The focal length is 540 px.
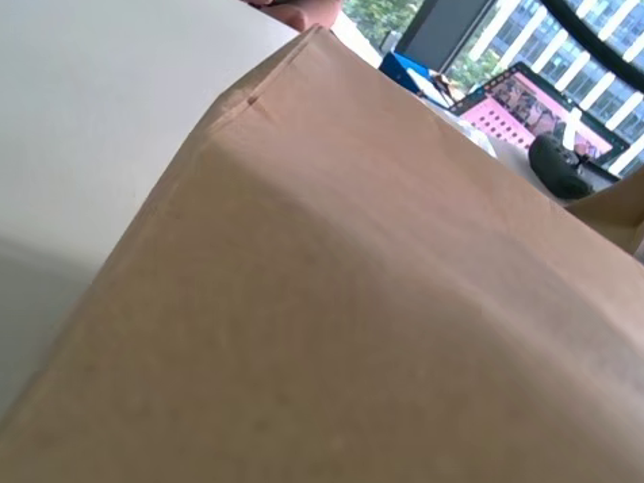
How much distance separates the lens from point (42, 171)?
0.22 meters

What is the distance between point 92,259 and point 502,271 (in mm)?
153

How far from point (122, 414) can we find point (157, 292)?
0.71 inches

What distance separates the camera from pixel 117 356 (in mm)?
75

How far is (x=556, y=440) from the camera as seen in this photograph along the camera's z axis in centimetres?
7.4

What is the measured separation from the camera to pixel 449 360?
0.256ft

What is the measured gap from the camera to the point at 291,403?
75 mm

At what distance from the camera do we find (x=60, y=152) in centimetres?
23.3

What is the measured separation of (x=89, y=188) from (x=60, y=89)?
7.7 cm

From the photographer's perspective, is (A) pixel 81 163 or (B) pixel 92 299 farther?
(A) pixel 81 163

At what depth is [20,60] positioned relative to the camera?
10.56 inches

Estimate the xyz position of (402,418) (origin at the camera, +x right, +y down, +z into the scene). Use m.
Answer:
(0.011, 0.025, 0.074)

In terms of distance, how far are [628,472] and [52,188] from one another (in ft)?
0.70

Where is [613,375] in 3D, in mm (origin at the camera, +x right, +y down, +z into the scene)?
(49, 22, 89)

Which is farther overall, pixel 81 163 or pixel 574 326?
pixel 81 163

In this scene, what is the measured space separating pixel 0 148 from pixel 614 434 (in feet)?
0.76

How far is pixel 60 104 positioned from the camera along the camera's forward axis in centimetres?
26.0

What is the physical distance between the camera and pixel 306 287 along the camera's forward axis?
3.14 inches

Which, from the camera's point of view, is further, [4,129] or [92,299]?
[4,129]

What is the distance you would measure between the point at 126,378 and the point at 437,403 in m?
0.04

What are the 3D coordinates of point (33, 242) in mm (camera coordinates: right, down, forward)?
(-104, 0, 187)
